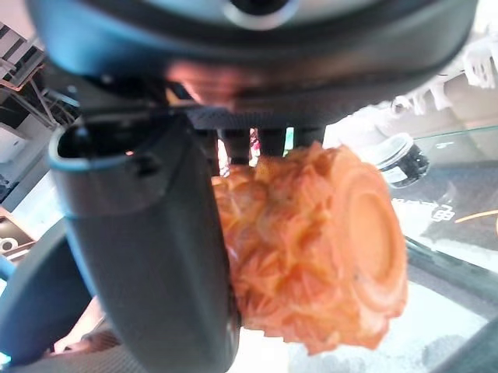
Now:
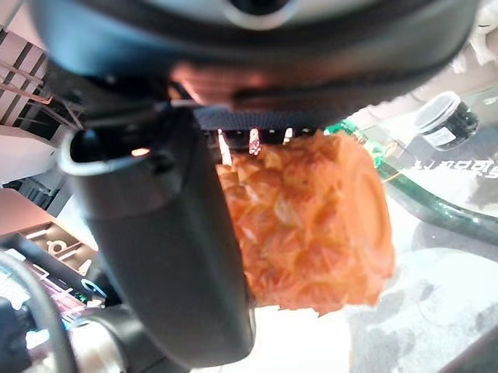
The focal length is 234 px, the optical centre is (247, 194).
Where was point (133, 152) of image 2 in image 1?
moved
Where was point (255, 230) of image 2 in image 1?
moved
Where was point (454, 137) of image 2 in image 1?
[405, 177]
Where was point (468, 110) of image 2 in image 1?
[419, 153]
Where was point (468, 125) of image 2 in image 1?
[419, 166]
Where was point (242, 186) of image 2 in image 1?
moved
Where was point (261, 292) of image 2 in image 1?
moved
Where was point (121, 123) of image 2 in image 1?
on the gripper
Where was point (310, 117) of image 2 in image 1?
on the gripper
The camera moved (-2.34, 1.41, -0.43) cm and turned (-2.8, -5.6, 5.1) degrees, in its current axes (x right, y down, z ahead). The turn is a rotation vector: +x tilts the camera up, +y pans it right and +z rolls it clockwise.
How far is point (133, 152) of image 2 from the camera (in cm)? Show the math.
Match in image 1: it moved, so can't triangulate
Depth ≈ 5.5 cm
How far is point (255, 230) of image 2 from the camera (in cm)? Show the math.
Match in image 1: it moved, so can't triangulate
Depth ≈ 8.9 cm
